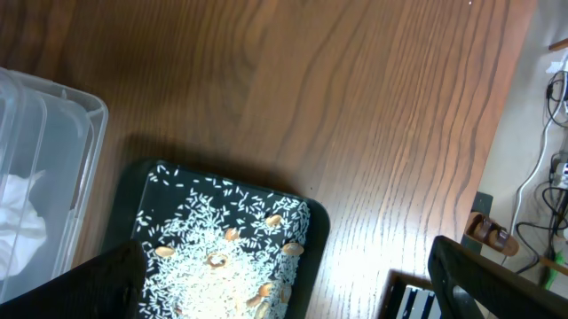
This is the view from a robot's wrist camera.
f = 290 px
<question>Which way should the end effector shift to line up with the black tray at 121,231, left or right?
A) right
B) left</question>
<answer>B</answer>
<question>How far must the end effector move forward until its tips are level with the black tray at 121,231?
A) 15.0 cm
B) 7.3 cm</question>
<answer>A</answer>
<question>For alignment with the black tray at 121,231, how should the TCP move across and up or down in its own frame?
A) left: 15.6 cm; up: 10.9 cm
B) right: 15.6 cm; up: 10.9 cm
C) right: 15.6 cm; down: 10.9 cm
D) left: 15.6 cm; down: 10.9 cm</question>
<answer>D</answer>
